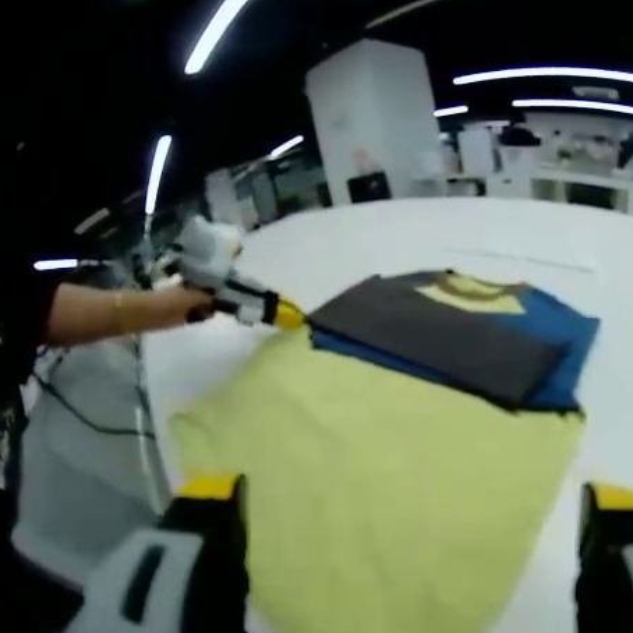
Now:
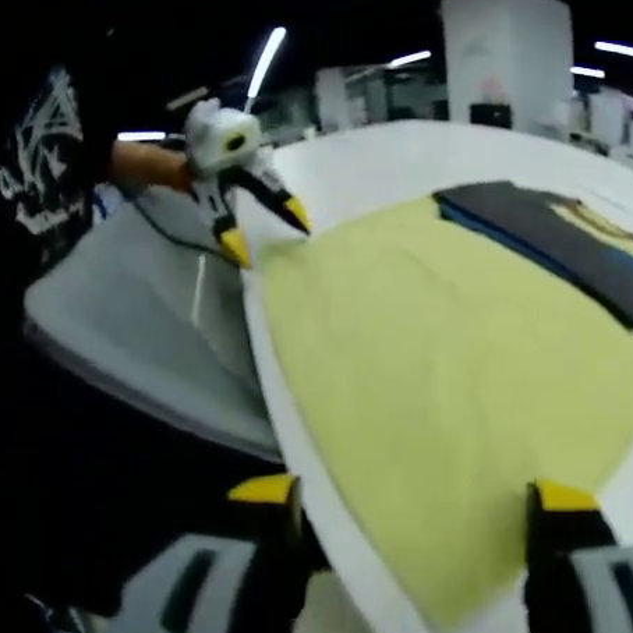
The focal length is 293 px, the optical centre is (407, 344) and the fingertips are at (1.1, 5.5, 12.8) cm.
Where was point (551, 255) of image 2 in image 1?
[422, 362]
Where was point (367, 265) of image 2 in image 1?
[255, 426]
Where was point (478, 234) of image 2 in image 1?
[351, 359]
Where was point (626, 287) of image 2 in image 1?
[506, 364]
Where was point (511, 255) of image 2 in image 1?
[384, 374]
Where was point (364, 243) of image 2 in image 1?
[252, 397]
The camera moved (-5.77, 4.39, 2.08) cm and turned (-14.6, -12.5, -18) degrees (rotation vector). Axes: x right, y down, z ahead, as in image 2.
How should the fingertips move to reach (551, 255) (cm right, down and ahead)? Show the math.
In image 1: (422, 362)
Lens distortion: too large to triangulate
Depth ≈ 24.3 cm
Right of the camera ≈ 13.6 cm
Down from the camera ≈ -8.4 cm
From the fingertips = (right, down, depth) - fingertips = (13.6, -8.4, 24.3) - (1.1, 5.5, 12.8) = (12.5, -13.9, 11.5) cm
Between the fingers? no
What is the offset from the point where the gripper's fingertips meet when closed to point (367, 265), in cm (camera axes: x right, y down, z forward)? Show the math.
In image 1: (255, 426)
Lens distortion: too large to triangulate
Depth ≈ 26.0 cm
Right of the camera ≈ -3.7 cm
Down from the camera ≈ -7.3 cm
From the fingertips = (right, down, depth) - fingertips = (-3.7, -7.3, 26.0) - (1.1, 5.5, 12.8) = (-4.8, -12.8, 13.2) cm
Between the fingers? no
